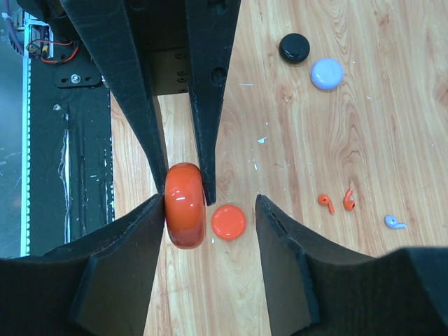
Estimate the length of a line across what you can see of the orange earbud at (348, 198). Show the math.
Actual size ≈ 2.7 cm
Opposite edges: (347, 192), (350, 210)
Size in pixels = sqrt((350 - 347)^2 + (210 - 192)^2) = 18 px
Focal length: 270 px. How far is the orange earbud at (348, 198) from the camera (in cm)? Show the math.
Distance = focal length * actual size / size in pixels = 270 * 2.7 / 18 = 40.5 cm
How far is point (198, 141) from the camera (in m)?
0.149
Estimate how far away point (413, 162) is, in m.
0.426
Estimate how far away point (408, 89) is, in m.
0.445
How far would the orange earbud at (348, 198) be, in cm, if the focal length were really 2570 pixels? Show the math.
Distance = focal length * actual size / size in pixels = 2570 * 2.7 / 18 = 385.5 cm
